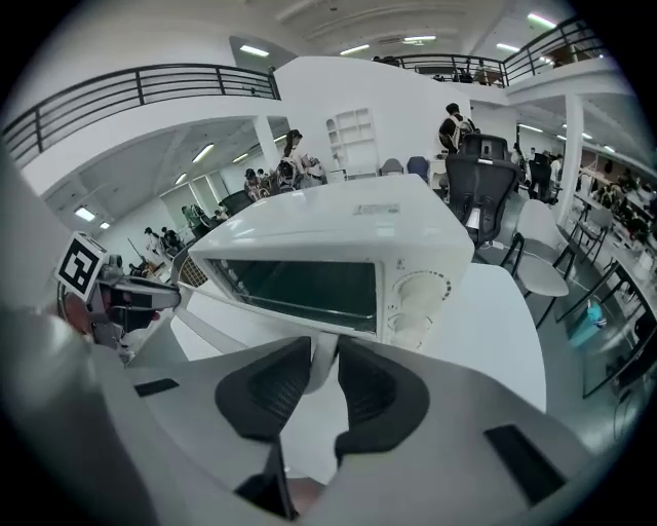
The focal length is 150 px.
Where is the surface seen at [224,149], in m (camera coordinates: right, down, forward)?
(-2.897, -3.115, 3.305)

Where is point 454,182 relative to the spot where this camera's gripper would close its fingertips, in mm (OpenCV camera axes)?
(883, -596, 723)

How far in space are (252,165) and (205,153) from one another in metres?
1.550

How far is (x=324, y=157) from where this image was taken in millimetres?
2941

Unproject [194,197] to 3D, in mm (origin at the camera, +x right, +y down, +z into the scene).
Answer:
(-4654, -2198, 4205)

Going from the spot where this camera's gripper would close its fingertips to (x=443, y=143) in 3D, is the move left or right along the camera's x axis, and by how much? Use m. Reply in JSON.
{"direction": "right", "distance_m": 2.052}

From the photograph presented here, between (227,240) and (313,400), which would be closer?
(227,240)

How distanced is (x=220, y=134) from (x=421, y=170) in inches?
170.10

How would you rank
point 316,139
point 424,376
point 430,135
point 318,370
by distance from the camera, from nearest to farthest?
point 424,376, point 318,370, point 430,135, point 316,139

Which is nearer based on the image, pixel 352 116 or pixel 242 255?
pixel 242 255

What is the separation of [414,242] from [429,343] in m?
0.285

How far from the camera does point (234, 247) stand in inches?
7.10

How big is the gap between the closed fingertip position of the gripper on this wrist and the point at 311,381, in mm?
38

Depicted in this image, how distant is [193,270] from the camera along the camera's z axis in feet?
3.785

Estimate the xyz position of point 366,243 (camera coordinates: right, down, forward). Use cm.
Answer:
(3.0, -1.3, 11.6)

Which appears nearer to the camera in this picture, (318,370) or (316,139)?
(318,370)

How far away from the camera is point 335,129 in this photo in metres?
2.551

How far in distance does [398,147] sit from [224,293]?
11.383 feet

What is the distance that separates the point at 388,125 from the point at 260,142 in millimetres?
2484

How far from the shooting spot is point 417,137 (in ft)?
7.178

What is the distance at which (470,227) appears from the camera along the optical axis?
2.904 ft

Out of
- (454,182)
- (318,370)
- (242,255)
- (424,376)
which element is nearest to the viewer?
(424,376)

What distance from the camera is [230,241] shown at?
0.194 m

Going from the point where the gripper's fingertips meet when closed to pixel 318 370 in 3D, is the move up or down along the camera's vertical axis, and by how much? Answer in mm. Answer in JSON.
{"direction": "down", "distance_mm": 27}

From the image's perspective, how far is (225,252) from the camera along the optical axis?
0.192 meters

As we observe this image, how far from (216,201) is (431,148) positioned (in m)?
6.647

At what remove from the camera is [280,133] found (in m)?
3.357
